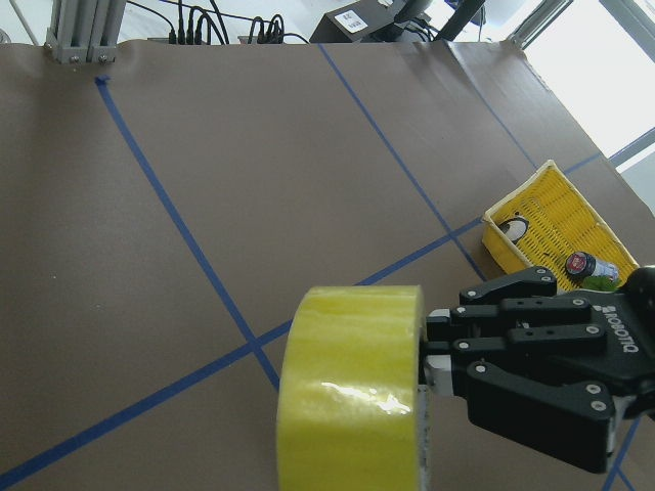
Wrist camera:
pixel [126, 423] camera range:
38.7 cm.
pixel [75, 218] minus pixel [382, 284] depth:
-16.4 cm.
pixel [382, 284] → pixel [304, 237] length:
11.9 cm.
